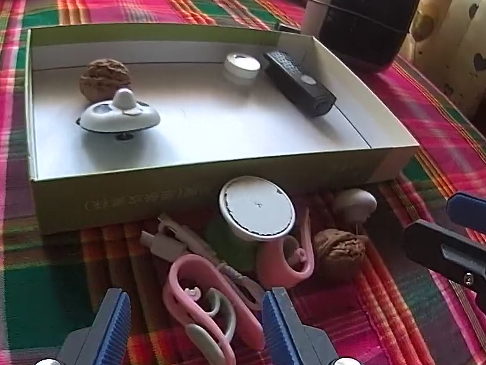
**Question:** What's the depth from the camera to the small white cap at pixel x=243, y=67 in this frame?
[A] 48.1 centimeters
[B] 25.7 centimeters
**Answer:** [B] 25.7 centimeters

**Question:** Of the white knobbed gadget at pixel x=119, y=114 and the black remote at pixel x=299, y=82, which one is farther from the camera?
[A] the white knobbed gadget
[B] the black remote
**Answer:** [B] the black remote

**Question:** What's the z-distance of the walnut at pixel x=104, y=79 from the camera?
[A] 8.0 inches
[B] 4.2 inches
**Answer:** [A] 8.0 inches

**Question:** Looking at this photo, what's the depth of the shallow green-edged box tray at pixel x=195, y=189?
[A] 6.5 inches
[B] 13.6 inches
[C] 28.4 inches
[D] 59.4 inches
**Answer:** [A] 6.5 inches

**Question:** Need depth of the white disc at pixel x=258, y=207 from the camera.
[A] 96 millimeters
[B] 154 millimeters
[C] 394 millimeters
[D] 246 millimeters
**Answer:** [B] 154 millimeters

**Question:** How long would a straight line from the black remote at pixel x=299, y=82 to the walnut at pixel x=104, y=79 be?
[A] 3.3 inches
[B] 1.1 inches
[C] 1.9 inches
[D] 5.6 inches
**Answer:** [D] 5.6 inches

